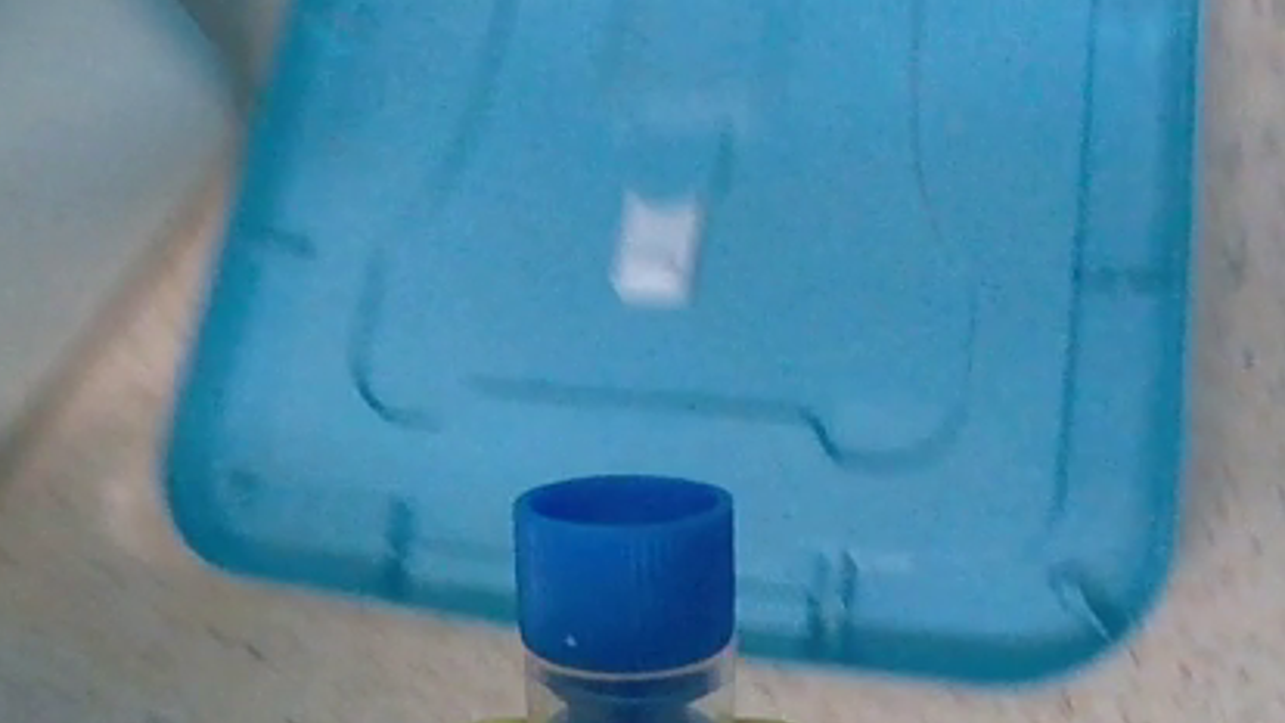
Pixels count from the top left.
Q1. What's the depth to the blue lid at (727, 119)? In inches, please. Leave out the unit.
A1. 12.4

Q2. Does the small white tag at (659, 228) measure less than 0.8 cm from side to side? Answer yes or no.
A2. No.

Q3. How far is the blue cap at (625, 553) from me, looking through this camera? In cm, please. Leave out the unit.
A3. 8.3

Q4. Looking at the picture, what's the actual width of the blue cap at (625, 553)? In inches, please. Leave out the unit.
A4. 0.6

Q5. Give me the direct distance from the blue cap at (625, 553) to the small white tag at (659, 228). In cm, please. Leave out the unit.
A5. 23.1

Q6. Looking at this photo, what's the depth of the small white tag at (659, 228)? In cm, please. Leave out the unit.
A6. 31.0

